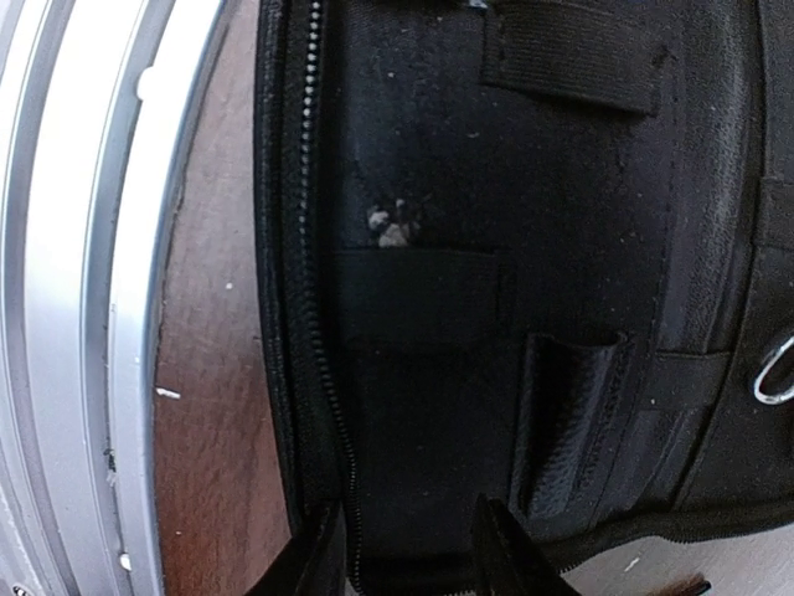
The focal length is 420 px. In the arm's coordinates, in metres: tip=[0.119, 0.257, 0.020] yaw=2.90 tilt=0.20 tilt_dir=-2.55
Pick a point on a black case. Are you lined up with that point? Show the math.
Black case: pixel (525, 201)
Where the gripper would land: (404, 495)
Offset right in the image ≈ 0.026 m
Offset up in the image ≈ 0.072 m
Image right, in the arm's axes = (cos(yaw), sin(yaw)) = (cos(2.90), sin(2.90)) = (-0.971, 0.239)
Image up, in the arm's axes = (-sin(yaw), cos(yaw)) = (-0.239, -0.971)
Move = offset right · image right + offset up · image up = 0.026 · (-0.971, 0.239) + 0.072 · (-0.239, -0.971) = (-0.042, -0.064) m
Goal = tip + move = (0.119, 0.257) + (-0.042, -0.064) = (0.077, 0.193) m
Length of the move = √((-0.042)² + (-0.064)²) = 0.077 m
Lined up (within 0.02 m)? 0.077 ≥ 0.02, so no
